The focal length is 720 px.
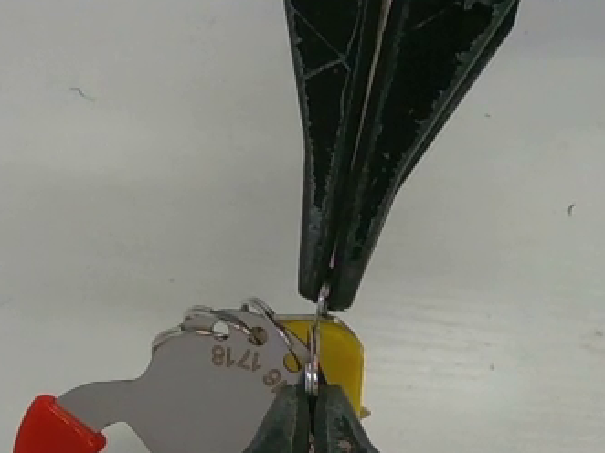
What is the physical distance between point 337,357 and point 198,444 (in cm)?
3.6

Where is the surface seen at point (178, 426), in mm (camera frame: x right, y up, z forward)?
(-28, -44, 155)

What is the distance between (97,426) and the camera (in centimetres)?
16.1

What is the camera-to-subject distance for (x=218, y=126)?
34.8 cm

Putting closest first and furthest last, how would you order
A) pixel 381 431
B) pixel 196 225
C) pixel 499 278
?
pixel 381 431 < pixel 499 278 < pixel 196 225

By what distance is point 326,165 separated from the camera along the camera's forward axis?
13.4cm

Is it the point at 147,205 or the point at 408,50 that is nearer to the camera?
the point at 408,50

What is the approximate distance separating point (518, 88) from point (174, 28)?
0.606 feet

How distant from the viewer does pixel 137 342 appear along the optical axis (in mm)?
272

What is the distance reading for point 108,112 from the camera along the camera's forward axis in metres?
0.358

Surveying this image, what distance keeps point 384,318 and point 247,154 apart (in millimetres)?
108

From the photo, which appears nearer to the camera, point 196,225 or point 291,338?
point 291,338

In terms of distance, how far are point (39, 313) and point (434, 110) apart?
0.211m

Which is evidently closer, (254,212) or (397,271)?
(397,271)

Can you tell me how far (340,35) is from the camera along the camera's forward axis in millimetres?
116

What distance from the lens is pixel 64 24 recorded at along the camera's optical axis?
40.7 cm

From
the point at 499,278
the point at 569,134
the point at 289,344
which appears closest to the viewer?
the point at 289,344

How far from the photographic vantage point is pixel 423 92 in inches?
4.71

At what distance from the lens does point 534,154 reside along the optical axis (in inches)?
13.02

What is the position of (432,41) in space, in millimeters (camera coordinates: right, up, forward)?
(20, 28, 112)

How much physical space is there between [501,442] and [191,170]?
0.180m

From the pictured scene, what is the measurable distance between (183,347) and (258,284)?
0.441 feet

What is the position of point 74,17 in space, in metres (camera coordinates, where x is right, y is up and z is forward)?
(-0.126, 0.114, 0.410)
